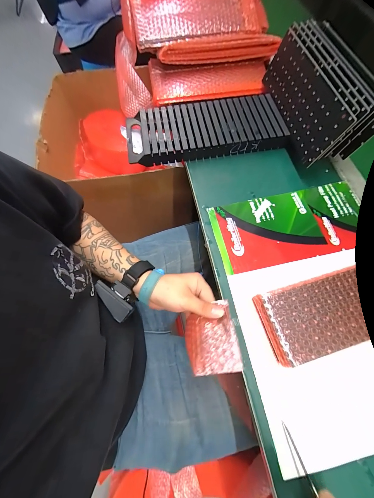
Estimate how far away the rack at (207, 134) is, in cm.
42.9
